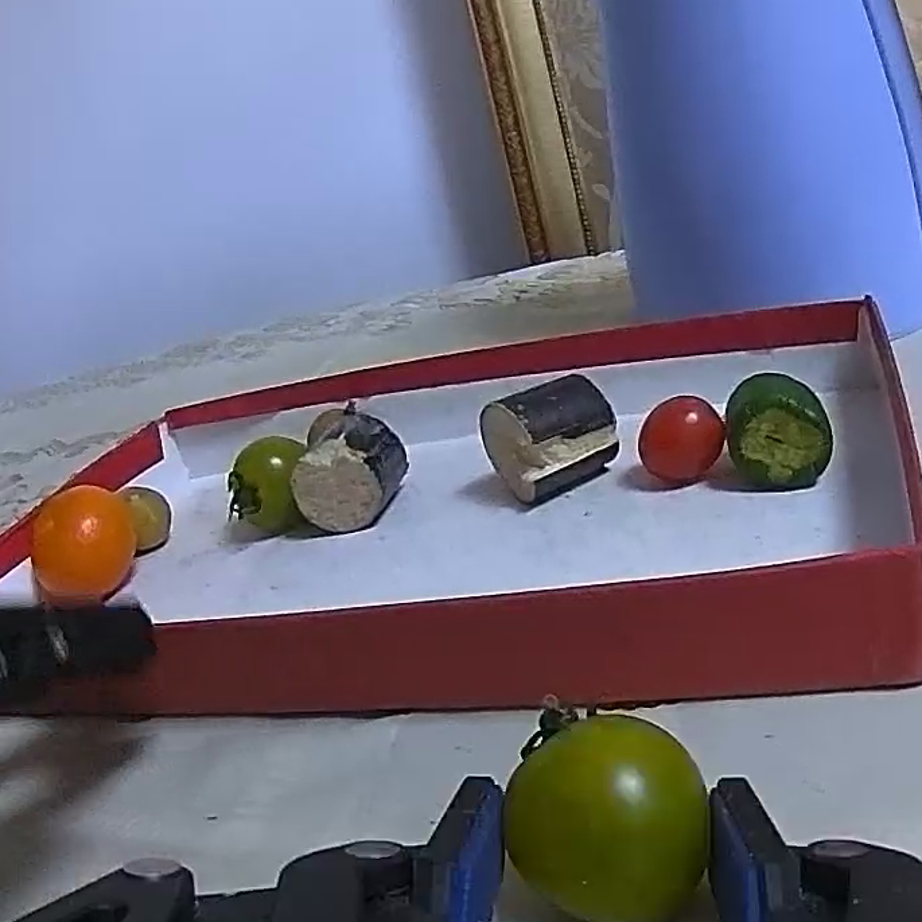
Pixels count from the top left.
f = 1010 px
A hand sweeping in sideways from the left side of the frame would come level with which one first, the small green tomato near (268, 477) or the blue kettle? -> the small green tomato
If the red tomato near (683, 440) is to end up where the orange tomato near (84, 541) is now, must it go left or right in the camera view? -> left
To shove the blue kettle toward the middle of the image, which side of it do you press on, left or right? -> right
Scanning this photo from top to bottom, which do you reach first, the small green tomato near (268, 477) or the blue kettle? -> the blue kettle
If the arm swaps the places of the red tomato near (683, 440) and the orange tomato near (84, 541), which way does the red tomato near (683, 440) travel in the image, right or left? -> left
